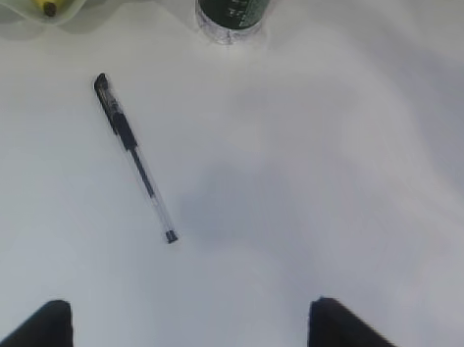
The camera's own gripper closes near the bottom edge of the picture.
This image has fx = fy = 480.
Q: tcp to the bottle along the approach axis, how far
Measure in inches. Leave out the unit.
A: 12.3
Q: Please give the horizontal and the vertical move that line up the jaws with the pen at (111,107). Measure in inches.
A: 2.5 left and 0.3 up
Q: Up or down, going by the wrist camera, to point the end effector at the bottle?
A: up
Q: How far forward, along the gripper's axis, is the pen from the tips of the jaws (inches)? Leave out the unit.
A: 11.5
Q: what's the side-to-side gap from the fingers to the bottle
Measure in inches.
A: 1.3 right
